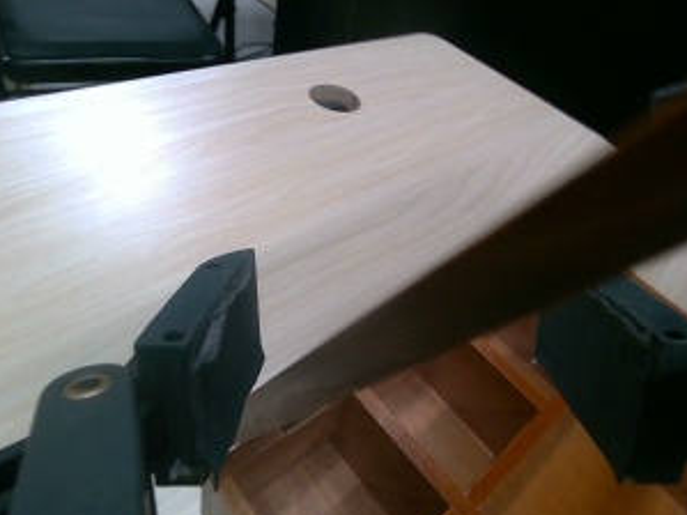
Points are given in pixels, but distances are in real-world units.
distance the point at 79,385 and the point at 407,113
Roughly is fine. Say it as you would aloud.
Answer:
Forty-five centimetres.
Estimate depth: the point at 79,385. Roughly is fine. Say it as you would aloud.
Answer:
Seven centimetres.
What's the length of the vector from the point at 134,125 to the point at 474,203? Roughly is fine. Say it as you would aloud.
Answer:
Twenty-seven centimetres.
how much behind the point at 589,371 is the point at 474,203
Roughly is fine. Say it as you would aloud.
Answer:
Thirty-two centimetres.
